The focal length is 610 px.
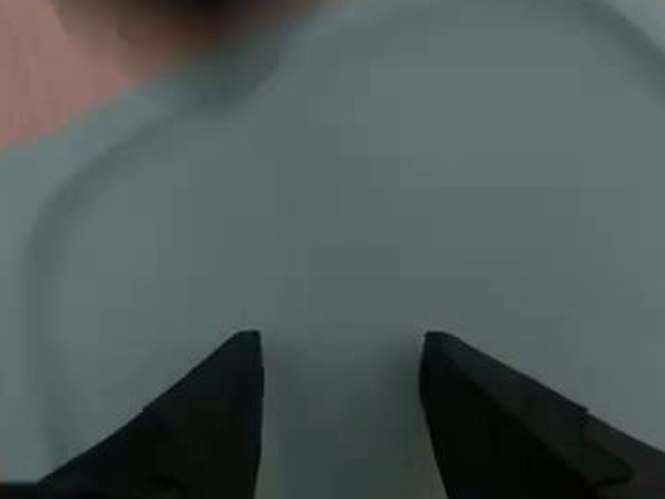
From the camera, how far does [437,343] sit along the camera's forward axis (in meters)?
0.10

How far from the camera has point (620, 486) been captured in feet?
0.20

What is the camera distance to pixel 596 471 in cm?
6.2

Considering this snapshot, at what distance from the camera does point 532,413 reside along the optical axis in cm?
7.6

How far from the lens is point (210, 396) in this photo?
78 millimetres

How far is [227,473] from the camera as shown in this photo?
7.4 cm

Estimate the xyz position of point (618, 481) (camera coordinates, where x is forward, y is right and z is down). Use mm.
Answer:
(61, 27, 22)

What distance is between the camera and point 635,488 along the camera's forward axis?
59 millimetres

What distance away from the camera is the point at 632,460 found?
0.215ft

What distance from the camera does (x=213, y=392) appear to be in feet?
0.26

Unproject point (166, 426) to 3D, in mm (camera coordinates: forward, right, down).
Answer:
(69, -19, 20)

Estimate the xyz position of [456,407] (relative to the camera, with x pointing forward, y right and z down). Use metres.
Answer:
(0.090, 0.018, 0.023)
